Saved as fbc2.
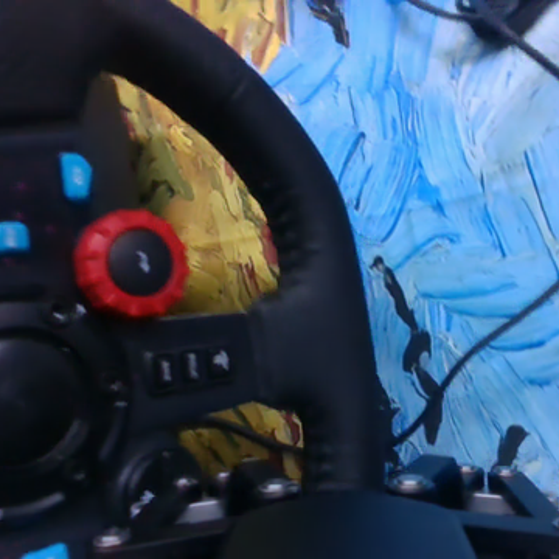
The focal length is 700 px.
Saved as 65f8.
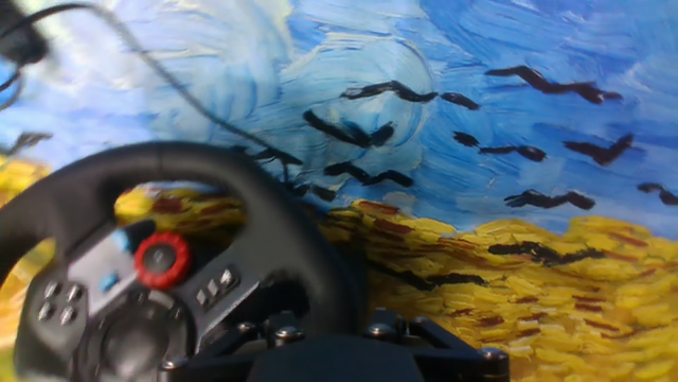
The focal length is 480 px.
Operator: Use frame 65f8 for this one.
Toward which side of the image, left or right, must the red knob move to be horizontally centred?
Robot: Right
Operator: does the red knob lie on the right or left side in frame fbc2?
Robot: Left
